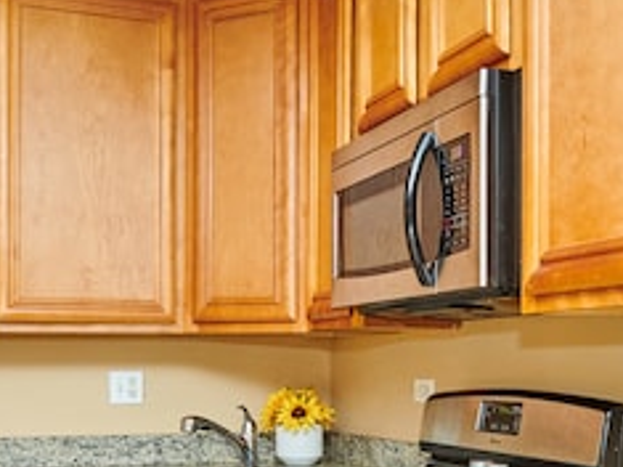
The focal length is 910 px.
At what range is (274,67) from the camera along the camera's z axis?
2.65 m

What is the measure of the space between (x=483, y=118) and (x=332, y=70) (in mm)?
856

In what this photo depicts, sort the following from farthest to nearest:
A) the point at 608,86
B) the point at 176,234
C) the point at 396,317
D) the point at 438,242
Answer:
the point at 176,234 > the point at 396,317 > the point at 438,242 > the point at 608,86

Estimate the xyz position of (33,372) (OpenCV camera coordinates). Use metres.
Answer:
(-0.89, 0.44, 2.82)

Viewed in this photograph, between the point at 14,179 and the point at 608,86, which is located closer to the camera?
the point at 608,86

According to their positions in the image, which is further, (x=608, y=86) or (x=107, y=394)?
(x=107, y=394)

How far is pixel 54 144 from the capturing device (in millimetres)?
2585

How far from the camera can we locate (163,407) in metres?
2.96

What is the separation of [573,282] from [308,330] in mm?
1112

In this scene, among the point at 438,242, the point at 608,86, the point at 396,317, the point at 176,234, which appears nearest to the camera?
the point at 608,86

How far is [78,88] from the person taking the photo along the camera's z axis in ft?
8.61

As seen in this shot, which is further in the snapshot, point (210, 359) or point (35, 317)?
point (210, 359)

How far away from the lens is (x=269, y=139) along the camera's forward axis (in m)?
2.63

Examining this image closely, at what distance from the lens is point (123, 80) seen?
8.80 feet

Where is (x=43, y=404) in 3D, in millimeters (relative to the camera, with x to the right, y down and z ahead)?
(-858, 545, 2817)

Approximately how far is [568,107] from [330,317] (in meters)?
1.03

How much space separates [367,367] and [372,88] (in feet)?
3.39

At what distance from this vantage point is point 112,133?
8.70ft

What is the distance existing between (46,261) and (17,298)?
0.44 feet

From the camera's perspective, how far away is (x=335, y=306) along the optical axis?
2.28 metres

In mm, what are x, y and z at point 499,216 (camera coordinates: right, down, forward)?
(330, -24, 1686)

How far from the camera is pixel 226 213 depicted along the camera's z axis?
8.71 feet

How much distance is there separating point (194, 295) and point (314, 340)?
0.66m
